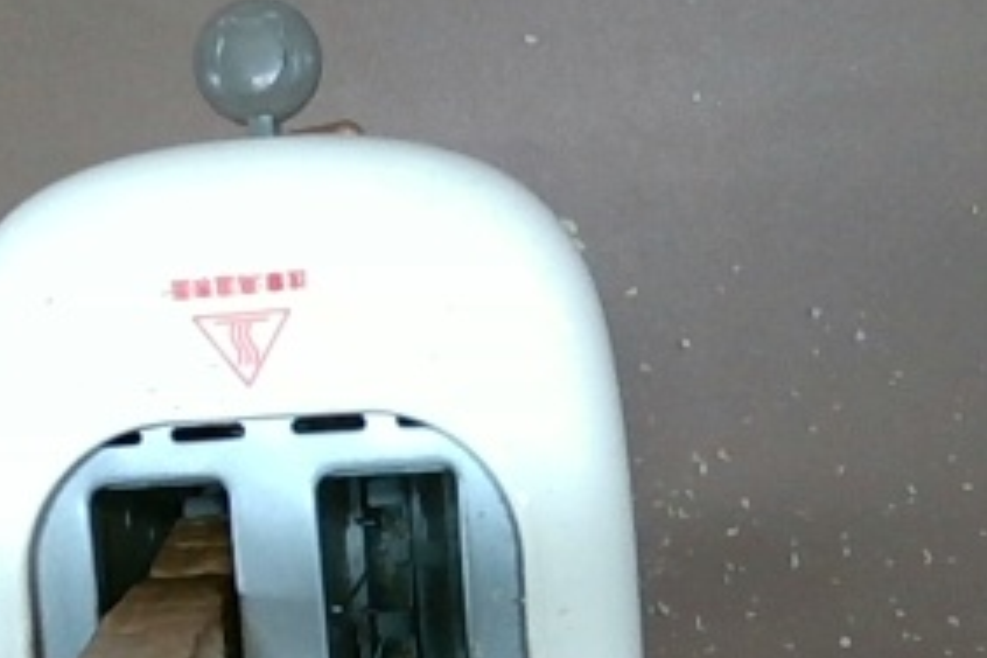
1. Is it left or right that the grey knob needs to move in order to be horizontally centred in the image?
right
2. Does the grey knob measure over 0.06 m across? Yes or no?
no
